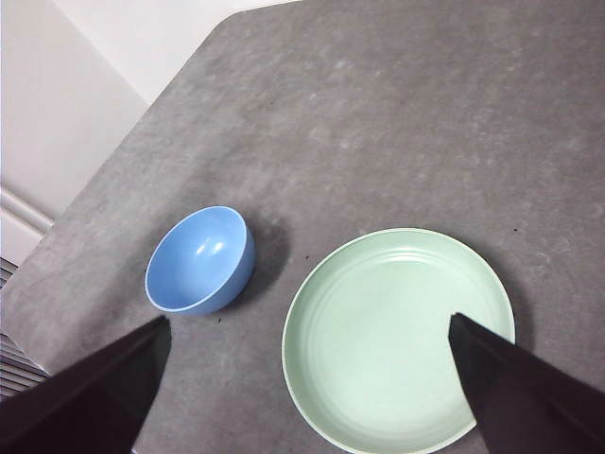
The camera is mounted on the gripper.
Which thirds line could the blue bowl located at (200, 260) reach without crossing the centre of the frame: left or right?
left
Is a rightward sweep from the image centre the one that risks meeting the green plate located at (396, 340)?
yes
